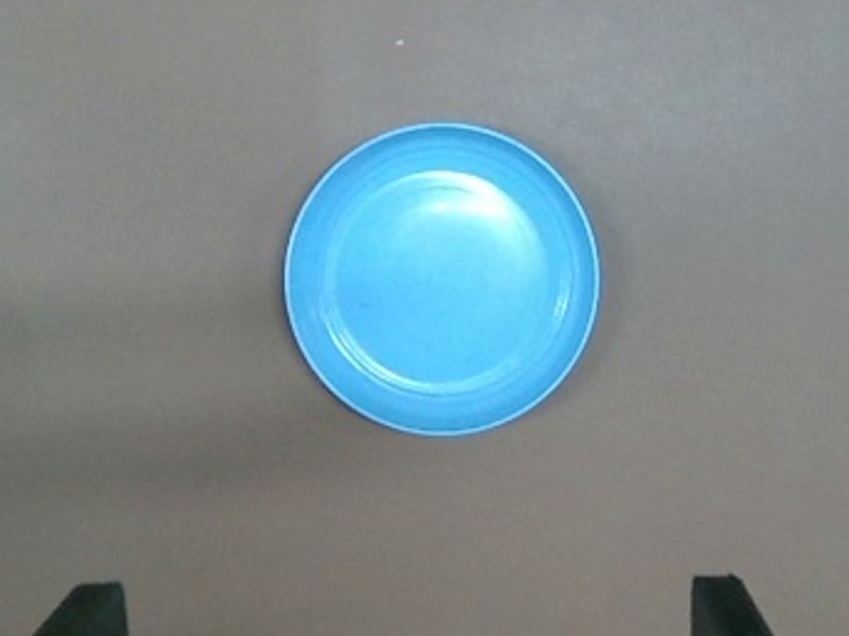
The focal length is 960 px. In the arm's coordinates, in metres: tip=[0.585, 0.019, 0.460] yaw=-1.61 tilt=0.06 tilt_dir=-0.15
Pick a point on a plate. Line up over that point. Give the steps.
Plate: at (444, 261)
Going straight down, the gripper lands at: (446, 298)
Error right in the image ≈ -0.001 m
Error up in the image ≈ 0.023 m
Image right, in the arm's axes = (cos(yaw), sin(yaw)) = (cos(-1.61), sin(-1.61)) = (-0.039, -0.999)
Image up, in the arm's axes = (-sin(yaw), cos(yaw)) = (0.999, -0.039)
Move = error right · image right + error up · image up = -0.001 · (-0.039, -0.999) + 0.023 · (0.999, -0.039) = (0.023, 0.000) m
New position = tip + move = (0.585, 0.019) + (0.023, 0.000) = (0.608, 0.019) m
Distance to move = √(0.023² + 0.000²) = 0.023 m
Lined up before the move (within 0.02 m)? 0.023 ≥ 0.02, so no
